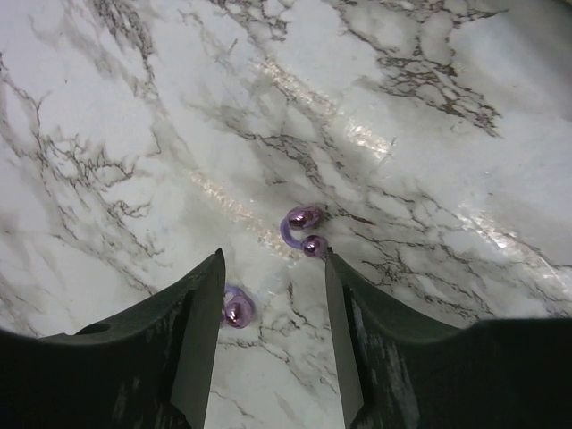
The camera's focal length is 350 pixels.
### How far ahead of the fingertips is the glossy purple earbud near (x=237, y=315), measured along the gripper's pointing direction?
7 millimeters

### Sighting down the gripper, is the glossy purple earbud near (x=237, y=315) within 30 millimeters of that line?
A. No
B. Yes
A

